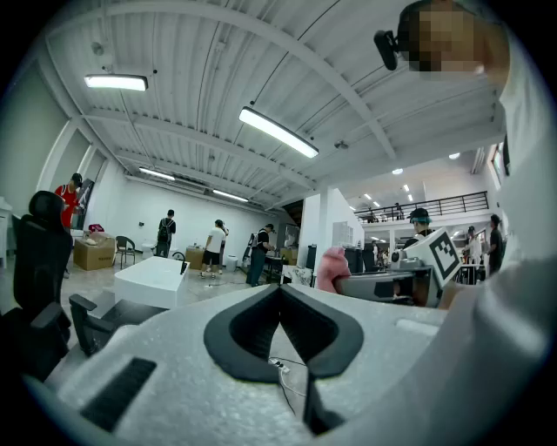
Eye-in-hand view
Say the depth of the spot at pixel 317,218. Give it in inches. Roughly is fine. 150in.
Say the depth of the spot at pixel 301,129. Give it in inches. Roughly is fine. 70in.
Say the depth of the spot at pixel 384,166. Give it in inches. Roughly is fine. 71in.
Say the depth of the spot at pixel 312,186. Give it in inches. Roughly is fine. 126in.
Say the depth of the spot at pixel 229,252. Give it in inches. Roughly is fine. 192in.
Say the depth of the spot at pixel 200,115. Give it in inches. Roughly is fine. 63in.
